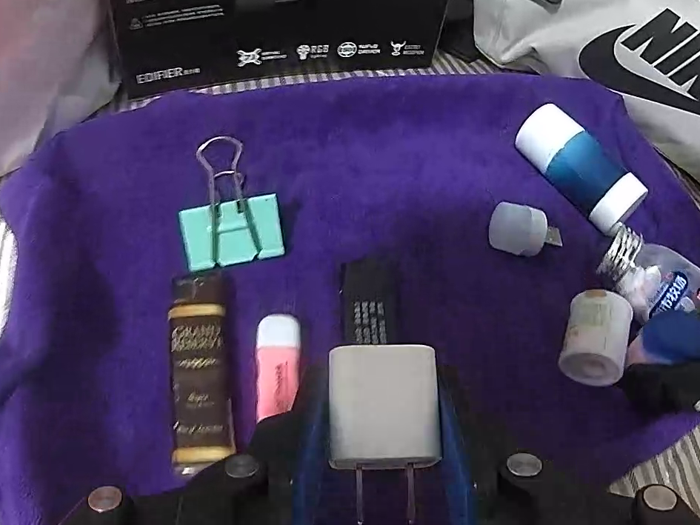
Q1. Which side of the brown tube, left or right as the camera sees it, would you poke so that it slides farther from the white roll?
Options: right | left
A1. right

Q2. Would the centre of the photo get closer to the blue-and-white canister if the blue-and-white canister were nudged slightly rightward?
Options: yes | no
A2. no

Q3. If arms enter from the left and right edges of the photo and the nearer arm always does the grasp, should the left arm take the white roll?
Options: yes | no
A3. no

Q4. A horizontal scan of the image sees the grey USB light before the brown tube. At which edge, right or left, does the scan finish?
Options: left | right
A4. left

Q5. If the image's left-right axis were kept as is, which side of the teal binder clip would the black bar be on: left or right?
Options: right | left
A5. right

Q6. Would the black bar have a smaller row number than the white plug charger in an image array where row 0 is the top?
Options: yes | no
A6. yes

